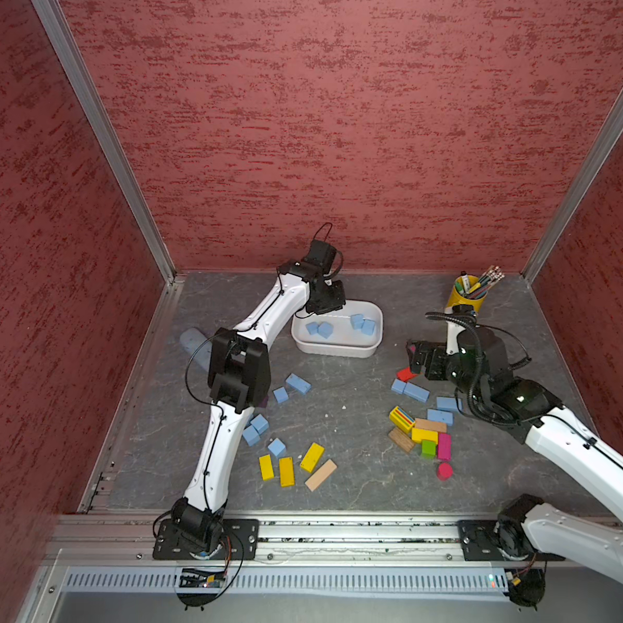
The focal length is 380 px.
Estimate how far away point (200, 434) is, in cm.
89.5
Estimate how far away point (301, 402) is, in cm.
95.0
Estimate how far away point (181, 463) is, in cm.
85.3
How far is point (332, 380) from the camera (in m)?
0.992
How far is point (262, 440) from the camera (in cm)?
88.6
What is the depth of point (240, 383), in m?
0.629
